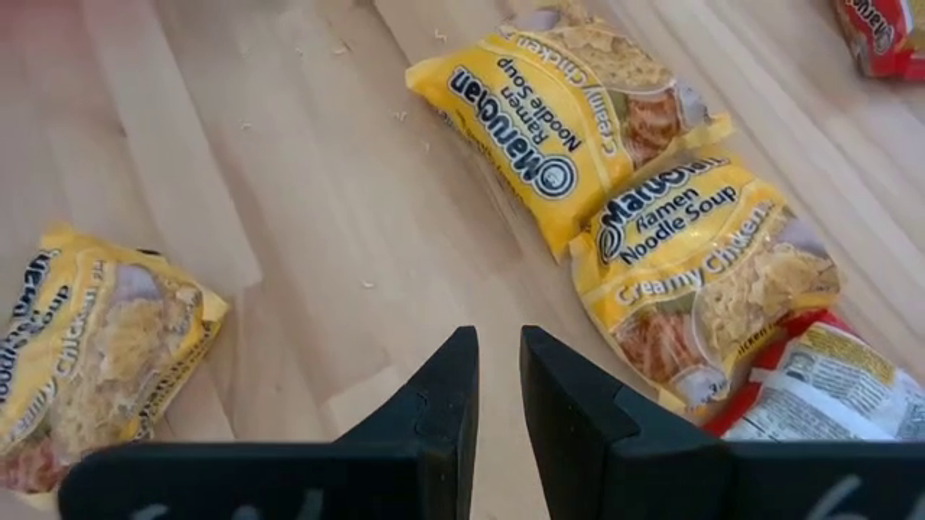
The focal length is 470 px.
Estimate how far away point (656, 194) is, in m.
0.237
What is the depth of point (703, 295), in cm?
21.8
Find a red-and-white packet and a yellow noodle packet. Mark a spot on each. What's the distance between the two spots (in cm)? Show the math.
Red-and-white packet: at (827, 392), depth ≈ 21.2 cm
Yellow noodle packet: at (701, 262), depth ≈ 22.4 cm
Offset in the image plane ≈ 7.9 cm
Depth offset = 22.4 - 21.2 = 1.2 cm
Distance = √(offset in the image plane² + depth offset²) = √(7.9² + 1.2²) = 8.0 cm
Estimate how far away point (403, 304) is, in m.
0.265
